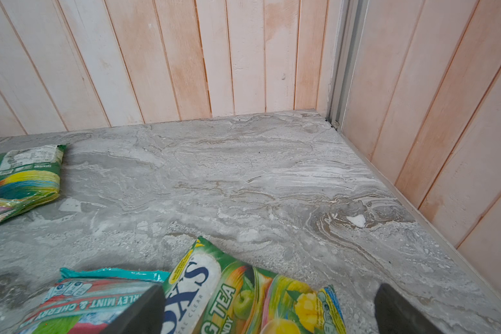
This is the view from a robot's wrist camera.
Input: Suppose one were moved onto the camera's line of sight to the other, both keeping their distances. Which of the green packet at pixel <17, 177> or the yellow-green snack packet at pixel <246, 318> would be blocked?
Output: the green packet
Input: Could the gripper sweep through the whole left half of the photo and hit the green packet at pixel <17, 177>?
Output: yes
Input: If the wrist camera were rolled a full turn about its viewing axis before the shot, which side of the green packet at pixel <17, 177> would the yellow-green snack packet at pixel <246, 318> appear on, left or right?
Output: right
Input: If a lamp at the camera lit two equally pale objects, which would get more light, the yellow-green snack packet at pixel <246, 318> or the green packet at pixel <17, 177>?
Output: the yellow-green snack packet
